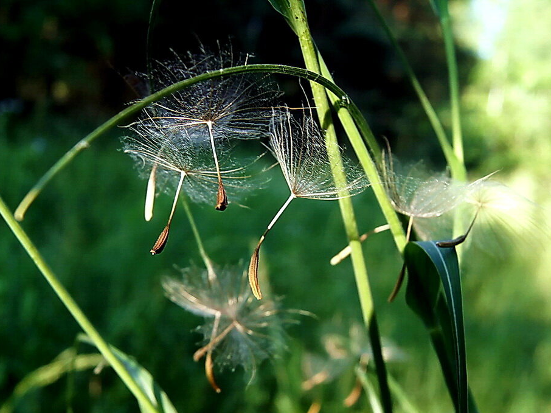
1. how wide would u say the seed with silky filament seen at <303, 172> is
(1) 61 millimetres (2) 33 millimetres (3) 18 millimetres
(3) 18 millimetres
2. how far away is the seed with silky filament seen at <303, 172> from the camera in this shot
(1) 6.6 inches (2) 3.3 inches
(1) 6.6 inches
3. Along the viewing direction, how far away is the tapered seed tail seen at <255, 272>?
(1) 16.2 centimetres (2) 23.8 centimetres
(1) 16.2 centimetres
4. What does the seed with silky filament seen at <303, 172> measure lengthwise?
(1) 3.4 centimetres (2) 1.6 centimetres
(1) 3.4 centimetres
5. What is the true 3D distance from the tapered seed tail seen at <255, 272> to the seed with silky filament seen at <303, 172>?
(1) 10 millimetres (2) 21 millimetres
(2) 21 millimetres
